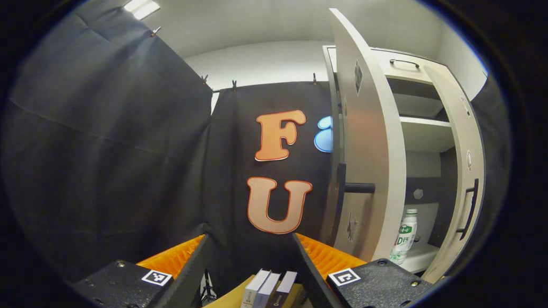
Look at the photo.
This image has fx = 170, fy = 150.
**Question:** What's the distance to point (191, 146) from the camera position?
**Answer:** about 82.1 centimeters

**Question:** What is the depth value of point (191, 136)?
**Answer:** about 82.2 centimeters

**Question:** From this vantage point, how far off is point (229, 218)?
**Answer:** about 84.1 centimeters

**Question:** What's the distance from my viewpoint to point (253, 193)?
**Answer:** about 85.6 centimeters

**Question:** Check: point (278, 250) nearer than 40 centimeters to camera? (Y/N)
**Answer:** N

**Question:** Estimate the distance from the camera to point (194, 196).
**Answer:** about 78.5 centimeters

